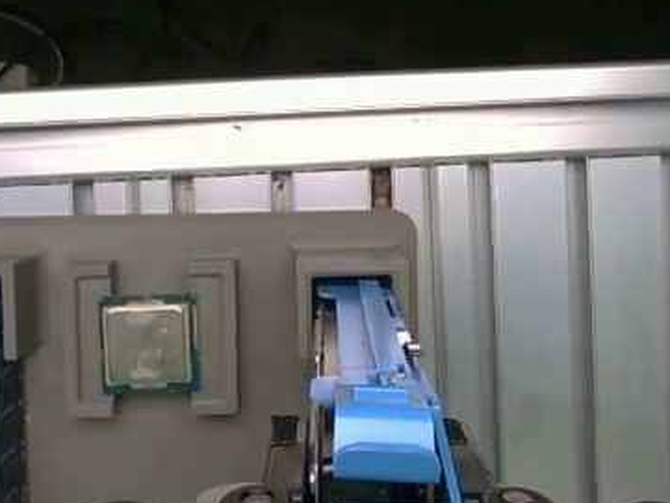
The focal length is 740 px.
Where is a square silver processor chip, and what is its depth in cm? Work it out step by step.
Position in the image: (147, 331)
Edge pixels: (144, 300), (149, 389)
Apparent size = sqrt((149 - 144)^2 + (389 - 300)^2) = 89 px
Physical size: about 3.4 cm
Depth = focal length * physical size / apparent size = 740 * 3.4 / 89 = 28.3 cm
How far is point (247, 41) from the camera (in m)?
1.117
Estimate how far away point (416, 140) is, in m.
0.298
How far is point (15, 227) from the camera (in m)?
0.286
